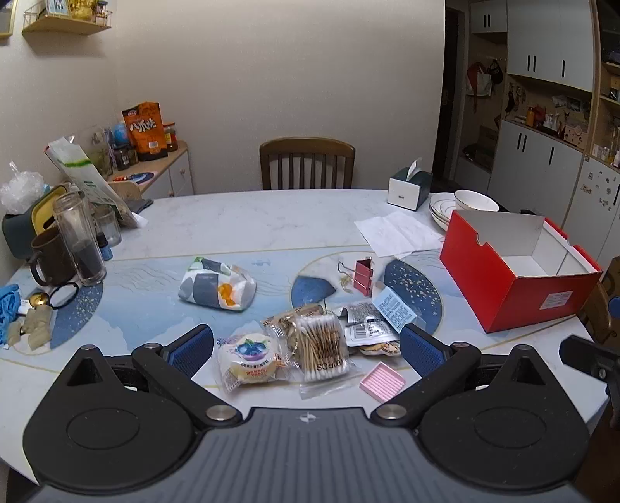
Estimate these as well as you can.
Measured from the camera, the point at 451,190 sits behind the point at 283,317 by 246.1 centimetres.
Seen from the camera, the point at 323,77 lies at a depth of 116.4 centimetres.
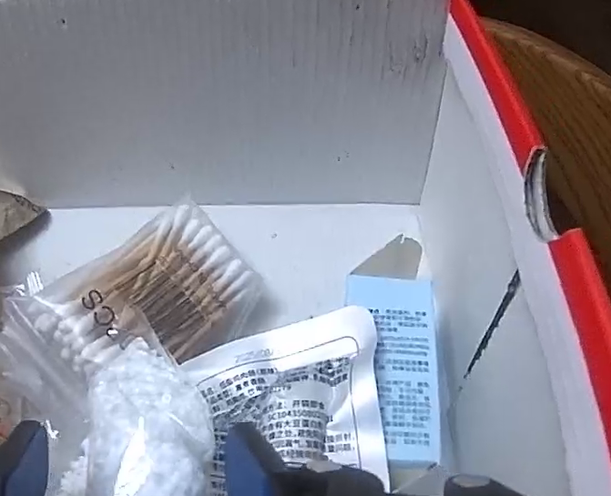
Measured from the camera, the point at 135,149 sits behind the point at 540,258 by 10.8 centimetres.
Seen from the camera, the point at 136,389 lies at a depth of 14.1 centimetres.
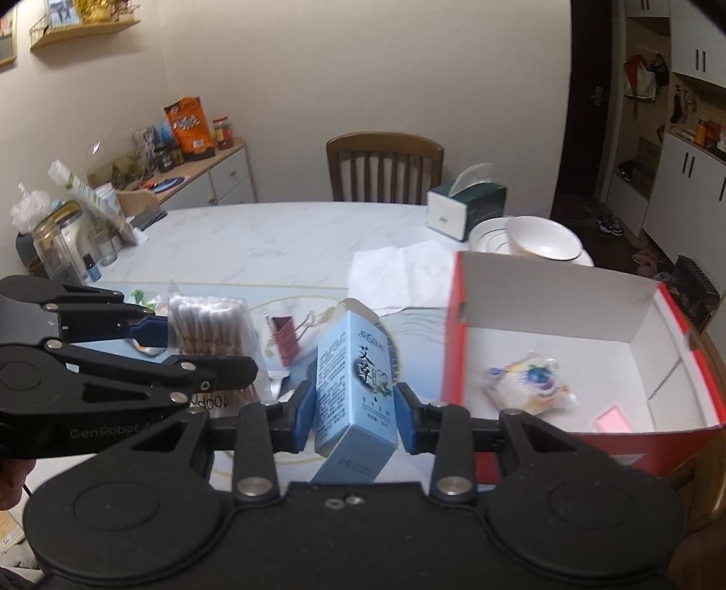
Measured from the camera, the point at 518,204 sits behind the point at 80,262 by 71.0 centimetres.
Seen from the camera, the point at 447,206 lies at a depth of 55.1 centimetres.
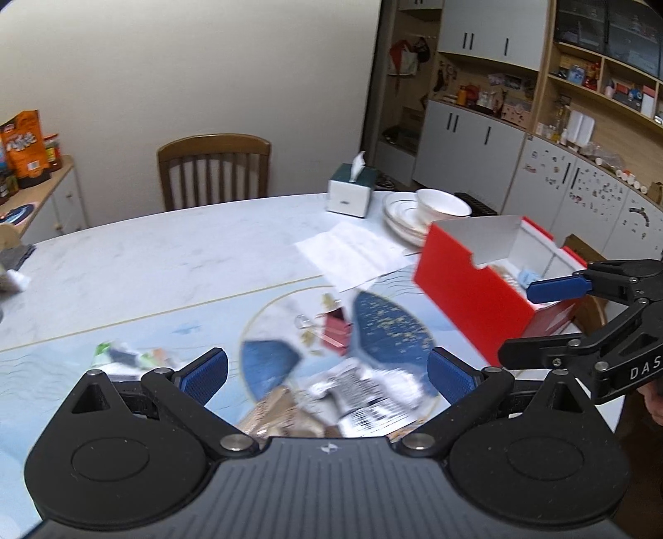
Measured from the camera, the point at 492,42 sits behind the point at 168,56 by 74.6 centimetres.
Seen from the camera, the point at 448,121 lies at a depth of 220.9 centimetres.
